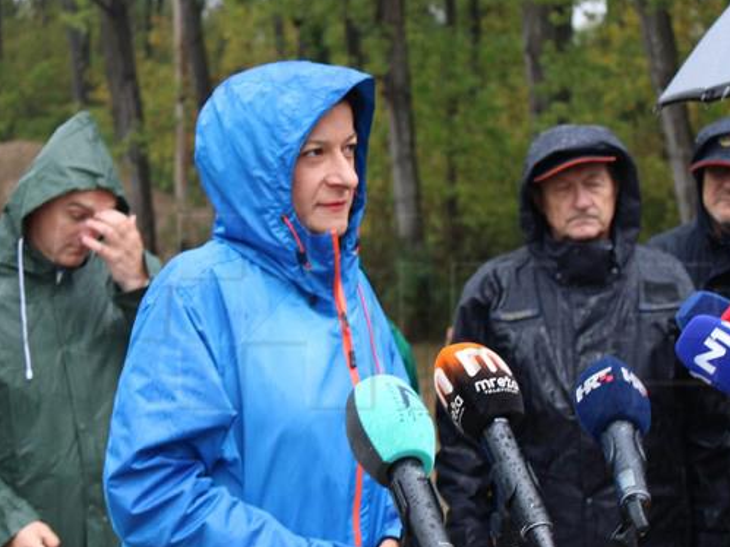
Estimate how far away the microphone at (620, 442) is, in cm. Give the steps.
Edge pixels: (592, 364), (645, 532)
Actual span parallel to the image plane ≈ 36.4 cm
Span in the image = sqrt((645 - 592)^2 + (532 - 364)^2) = 176 px
Focal length ≈ 1330 px
Distance from the camera = focal length * actual span / span in the image = 1330 * 36.4 / 176 = 275.1 cm
